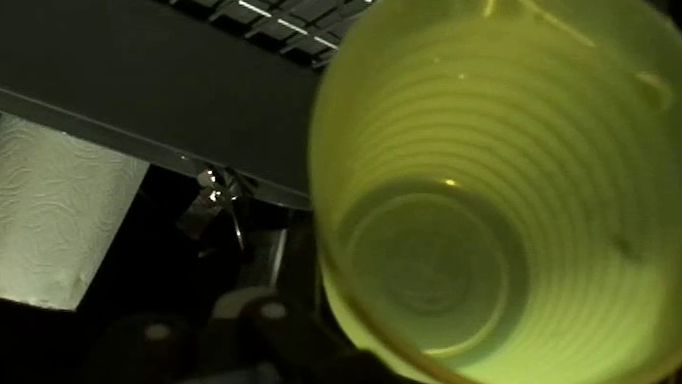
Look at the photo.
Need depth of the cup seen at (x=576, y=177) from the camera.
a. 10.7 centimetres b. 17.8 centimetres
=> b.
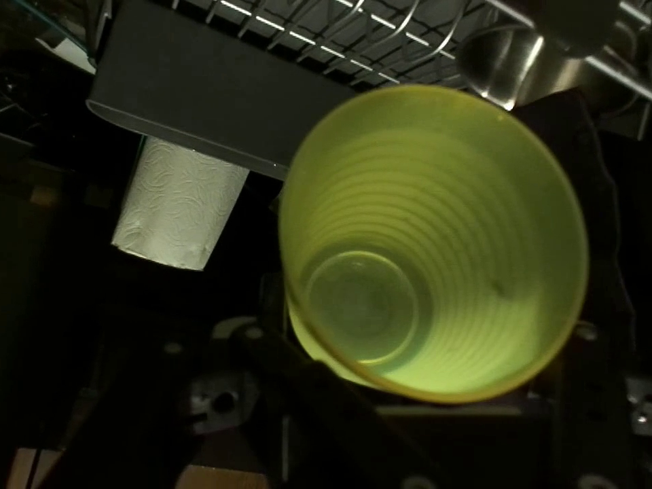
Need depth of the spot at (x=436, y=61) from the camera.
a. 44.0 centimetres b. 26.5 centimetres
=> a.
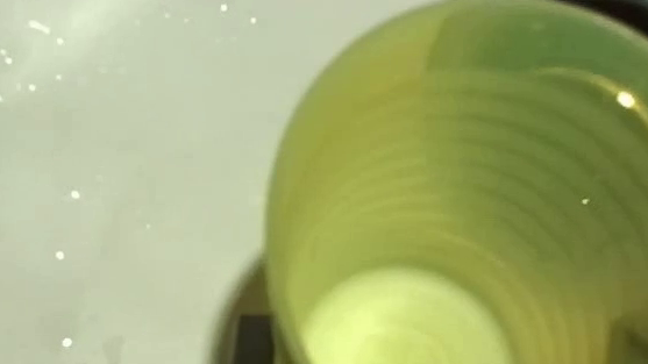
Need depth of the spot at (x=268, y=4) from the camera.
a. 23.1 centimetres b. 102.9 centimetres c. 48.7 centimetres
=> a.
